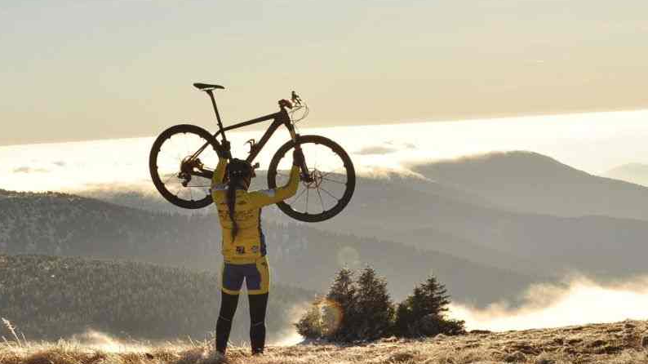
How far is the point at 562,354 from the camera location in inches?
558

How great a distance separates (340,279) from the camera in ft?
89.5

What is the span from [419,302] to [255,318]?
39.2ft

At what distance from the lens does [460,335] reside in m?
19.9

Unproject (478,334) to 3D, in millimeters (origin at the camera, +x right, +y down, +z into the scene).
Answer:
(3785, 3730, 19599)

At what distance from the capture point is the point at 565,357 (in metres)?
14.0

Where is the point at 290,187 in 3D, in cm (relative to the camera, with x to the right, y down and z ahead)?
(-57, 10, 1414)

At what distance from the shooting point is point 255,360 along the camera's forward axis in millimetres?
10888

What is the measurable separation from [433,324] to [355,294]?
314 cm

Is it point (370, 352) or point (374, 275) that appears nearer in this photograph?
point (370, 352)

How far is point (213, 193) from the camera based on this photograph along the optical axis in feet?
48.0

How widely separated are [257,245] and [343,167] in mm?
2151

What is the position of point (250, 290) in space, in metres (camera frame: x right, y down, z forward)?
(-1.35, 2.01, 15.06)

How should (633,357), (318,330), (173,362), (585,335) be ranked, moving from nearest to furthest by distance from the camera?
(173,362) → (633,357) → (585,335) → (318,330)

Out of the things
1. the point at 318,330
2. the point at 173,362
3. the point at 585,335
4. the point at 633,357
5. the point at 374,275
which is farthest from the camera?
the point at 374,275

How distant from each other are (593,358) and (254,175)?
673 centimetres

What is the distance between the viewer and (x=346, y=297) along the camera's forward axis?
2534 centimetres

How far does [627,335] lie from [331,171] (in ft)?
22.0

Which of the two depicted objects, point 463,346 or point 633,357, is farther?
point 463,346

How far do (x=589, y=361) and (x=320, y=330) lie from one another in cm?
1067

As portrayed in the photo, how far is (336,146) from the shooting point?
15.0 meters

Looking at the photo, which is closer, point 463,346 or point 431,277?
point 463,346

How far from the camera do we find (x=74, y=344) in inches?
468
